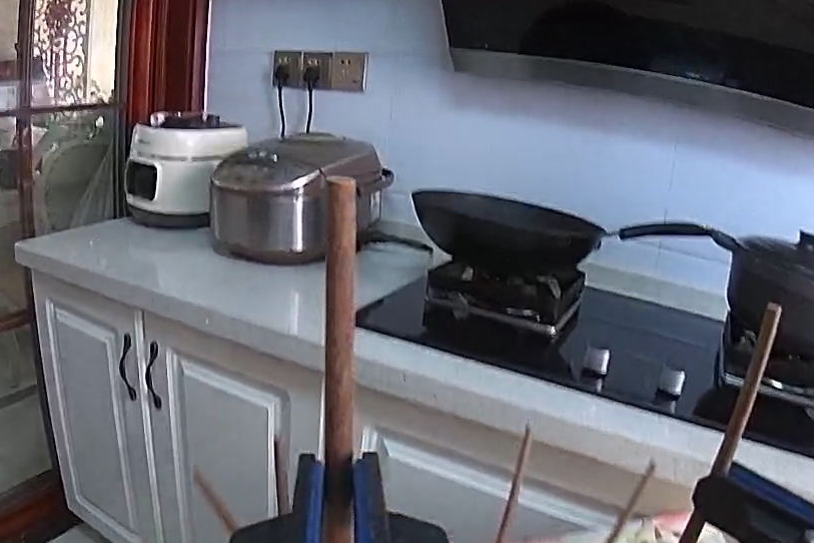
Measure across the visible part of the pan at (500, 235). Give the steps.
Real span: about 25.5 cm
Opposite edges: (419, 219), (589, 253)
Apparent span = sqrt((589 - 419)^2 + (253 - 219)^2) = 173 px
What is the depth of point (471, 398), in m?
0.702
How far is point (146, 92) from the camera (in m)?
1.501
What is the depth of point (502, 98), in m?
1.164
